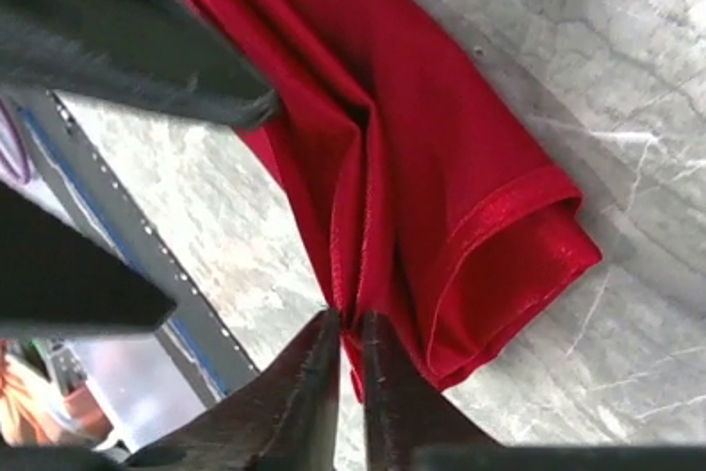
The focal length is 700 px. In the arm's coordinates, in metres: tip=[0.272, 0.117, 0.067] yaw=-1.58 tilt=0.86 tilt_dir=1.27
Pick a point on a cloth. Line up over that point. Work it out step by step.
Cloth: pixel (434, 211)
Going straight down, the gripper lands at: (440, 272)
Error right in the picture ≈ -0.009 m
Error up in the picture ≈ 0.010 m
Picture right, in the arm's axes = (cos(yaw), sin(yaw)) = (cos(-1.58), sin(-1.58)) = (-0.009, -1.000)
Picture up, in the arm's axes = (-sin(yaw), cos(yaw)) = (1.000, -0.009)
Move = error right * picture right + error up * picture up = -0.009 * (-0.009, -1.000) + 0.010 * (1.000, -0.009) = (0.010, 0.009) m
Target = tip + move = (0.272, 0.117) + (0.010, 0.009) = (0.282, 0.126) m
Length of the move = sqrt(0.010^2 + 0.009^2) = 0.013 m
Lined up already (within 0.02 m)? 0.013 < 0.02, so yes
